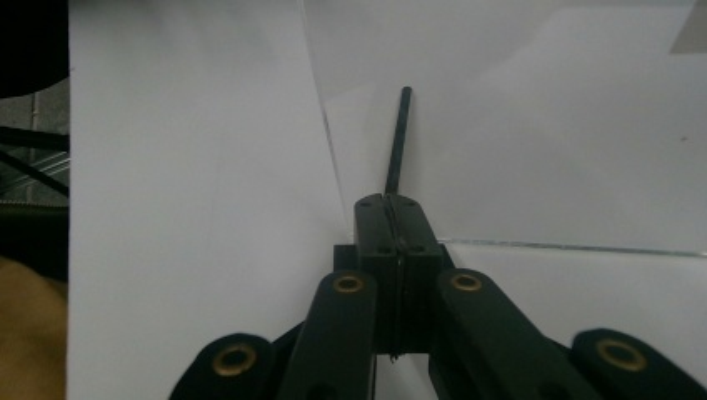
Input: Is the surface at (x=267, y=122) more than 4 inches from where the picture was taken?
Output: Yes.
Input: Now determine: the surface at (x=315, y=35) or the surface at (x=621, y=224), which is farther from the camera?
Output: surface at (x=315, y=35)
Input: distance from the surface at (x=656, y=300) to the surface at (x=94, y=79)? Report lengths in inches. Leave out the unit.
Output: 10.2
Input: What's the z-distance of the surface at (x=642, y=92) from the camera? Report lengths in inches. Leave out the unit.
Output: 5.4
